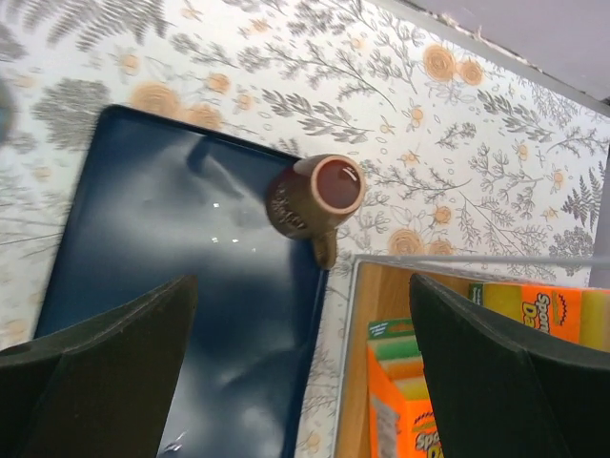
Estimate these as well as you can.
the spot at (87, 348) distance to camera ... 3.0 inches
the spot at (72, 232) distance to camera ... 11.3 inches
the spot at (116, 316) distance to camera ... 3.9 inches
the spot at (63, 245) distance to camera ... 11.2 inches
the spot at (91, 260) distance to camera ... 11.5 inches
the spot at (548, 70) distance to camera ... 17.7 inches
